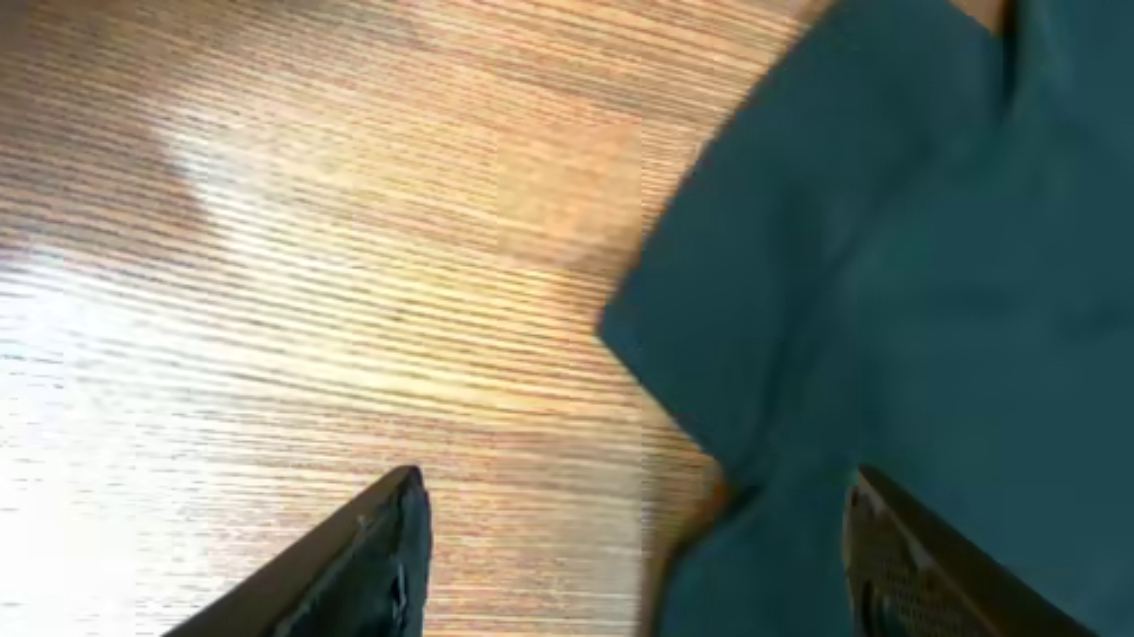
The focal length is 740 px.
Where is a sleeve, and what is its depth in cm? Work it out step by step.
Pixel: (879, 93)
Endpoints: (666, 404), (943, 0)
Size in pixels = sqrt((943 - 666)^2 + (404 - 0)^2) = 490 px
Actual size ≈ 17.4 cm
Depth = focal length * actual size / size in pixels = 740 * 17.4 / 490 = 26.3 cm
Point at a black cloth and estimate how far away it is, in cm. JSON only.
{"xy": [995, 283], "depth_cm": 27.2}
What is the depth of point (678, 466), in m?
0.239
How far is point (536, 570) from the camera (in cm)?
22.5
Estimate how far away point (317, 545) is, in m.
0.070
